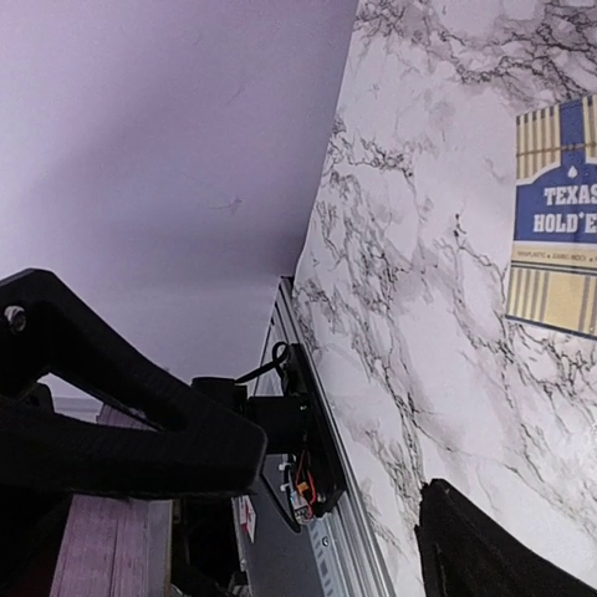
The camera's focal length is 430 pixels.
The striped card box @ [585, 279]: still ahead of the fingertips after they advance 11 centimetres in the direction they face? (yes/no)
No.

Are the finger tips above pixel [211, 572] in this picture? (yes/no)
Yes.

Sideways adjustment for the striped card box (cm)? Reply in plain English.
Measured left/right from the fingertips, the striped card box sits 11.5 centimetres right.

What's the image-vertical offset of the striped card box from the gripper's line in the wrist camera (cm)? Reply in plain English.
Aligning the fingers with the striped card box, as seen in the wrist camera, takes a vertical move of 4.0 centimetres up.

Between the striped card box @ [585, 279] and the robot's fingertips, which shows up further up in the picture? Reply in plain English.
The striped card box @ [585, 279] is further up in the picture.

